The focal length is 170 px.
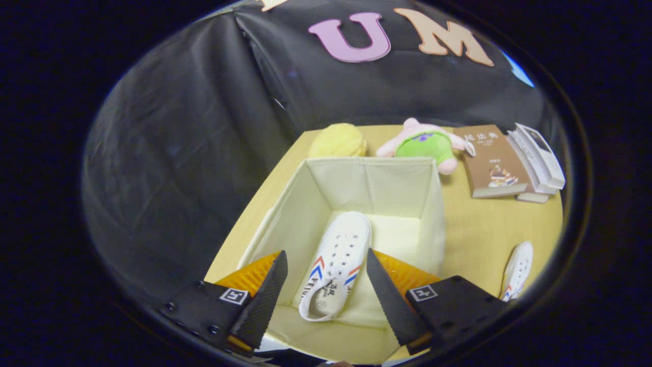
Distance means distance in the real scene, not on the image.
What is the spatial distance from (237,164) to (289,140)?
0.335 metres

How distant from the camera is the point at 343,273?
0.221m

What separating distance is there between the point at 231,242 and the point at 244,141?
50.9 centimetres

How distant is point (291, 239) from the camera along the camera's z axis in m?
0.233

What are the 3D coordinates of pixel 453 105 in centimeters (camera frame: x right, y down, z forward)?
(52.7, -41.4, 47.4)

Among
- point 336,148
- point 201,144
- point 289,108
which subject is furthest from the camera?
point 289,108

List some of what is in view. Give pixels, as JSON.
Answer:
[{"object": "table", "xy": [473, 229]}]

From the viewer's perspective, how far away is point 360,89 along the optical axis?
61.3 centimetres

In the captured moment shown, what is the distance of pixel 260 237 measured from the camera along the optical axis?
0.185 metres

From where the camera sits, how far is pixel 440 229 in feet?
0.441

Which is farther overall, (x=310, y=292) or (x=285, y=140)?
(x=285, y=140)

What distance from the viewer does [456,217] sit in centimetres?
27.0

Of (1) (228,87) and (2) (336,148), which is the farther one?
(1) (228,87)

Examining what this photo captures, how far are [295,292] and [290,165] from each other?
0.479 metres

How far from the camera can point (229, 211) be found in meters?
0.660

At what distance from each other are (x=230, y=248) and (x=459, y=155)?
0.750 metres

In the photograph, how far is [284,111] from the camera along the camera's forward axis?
796 millimetres

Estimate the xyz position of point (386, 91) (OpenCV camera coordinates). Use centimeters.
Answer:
(24.3, -48.9, 57.7)
